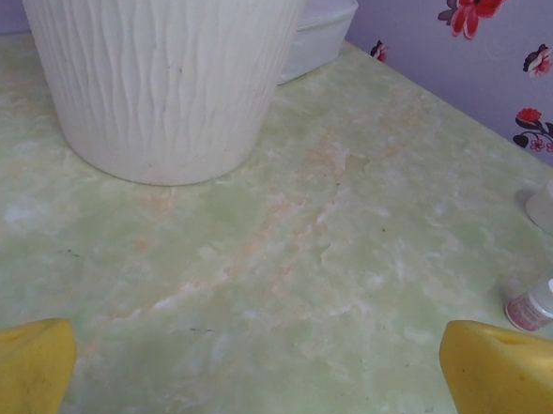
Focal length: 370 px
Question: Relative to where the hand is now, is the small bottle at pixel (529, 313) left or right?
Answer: right

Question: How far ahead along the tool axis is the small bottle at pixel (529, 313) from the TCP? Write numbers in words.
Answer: seventeen centimetres

